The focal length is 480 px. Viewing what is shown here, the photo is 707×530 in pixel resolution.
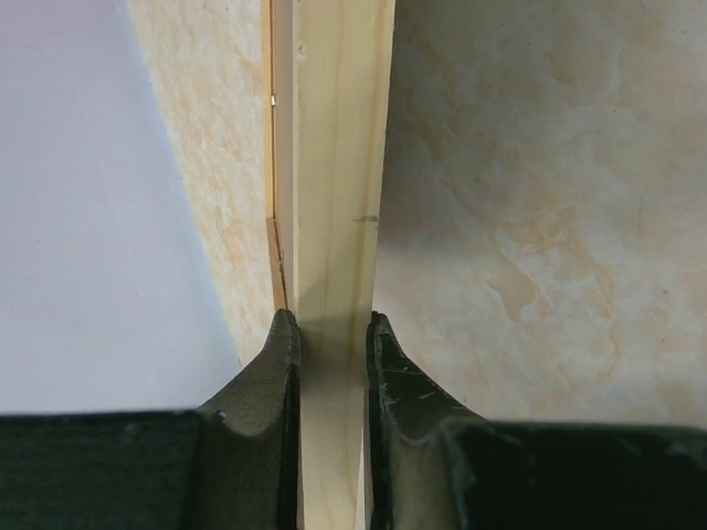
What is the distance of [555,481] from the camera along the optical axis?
0.113 feet

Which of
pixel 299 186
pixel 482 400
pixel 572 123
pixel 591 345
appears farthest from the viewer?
pixel 482 400

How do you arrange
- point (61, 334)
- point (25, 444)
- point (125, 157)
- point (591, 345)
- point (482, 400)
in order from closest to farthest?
point (25, 444)
point (591, 345)
point (482, 400)
point (61, 334)
point (125, 157)

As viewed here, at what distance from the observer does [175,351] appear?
635 mm

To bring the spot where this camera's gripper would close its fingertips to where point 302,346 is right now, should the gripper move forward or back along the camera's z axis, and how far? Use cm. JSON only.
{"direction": "back", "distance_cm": 2.2}

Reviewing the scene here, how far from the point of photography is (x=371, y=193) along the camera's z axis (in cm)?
11.5

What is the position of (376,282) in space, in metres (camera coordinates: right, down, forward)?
(0.018, 0.014, 0.386)

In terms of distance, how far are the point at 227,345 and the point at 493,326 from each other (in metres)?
0.464

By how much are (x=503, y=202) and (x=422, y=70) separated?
0.321 feet

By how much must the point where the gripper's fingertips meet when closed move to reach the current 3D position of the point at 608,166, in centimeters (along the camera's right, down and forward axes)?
(12.6, -6.7, 8.2)

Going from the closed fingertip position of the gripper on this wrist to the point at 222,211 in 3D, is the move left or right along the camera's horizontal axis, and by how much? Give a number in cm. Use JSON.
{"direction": "left", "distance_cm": 15.5}

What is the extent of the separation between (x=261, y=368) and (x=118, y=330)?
1.890 feet

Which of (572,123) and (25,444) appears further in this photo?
(572,123)

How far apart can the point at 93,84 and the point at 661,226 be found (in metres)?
0.671

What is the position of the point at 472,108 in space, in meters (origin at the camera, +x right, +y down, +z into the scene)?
(0.069, -0.091, 0.279)

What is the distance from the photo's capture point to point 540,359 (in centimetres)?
28.8

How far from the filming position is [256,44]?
0.428 meters

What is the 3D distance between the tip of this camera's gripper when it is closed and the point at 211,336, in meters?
0.561

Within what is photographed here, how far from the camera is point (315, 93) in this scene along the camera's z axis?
102mm

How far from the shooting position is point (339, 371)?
131 mm

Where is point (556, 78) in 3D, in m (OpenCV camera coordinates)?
(0.101, -0.093, 0.239)

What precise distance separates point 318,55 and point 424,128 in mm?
221

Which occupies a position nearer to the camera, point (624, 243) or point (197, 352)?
point (624, 243)

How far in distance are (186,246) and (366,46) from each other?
61.2cm

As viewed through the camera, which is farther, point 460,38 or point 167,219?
point 167,219

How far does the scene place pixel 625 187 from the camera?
22.8 centimetres

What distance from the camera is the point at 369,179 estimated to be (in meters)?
0.114
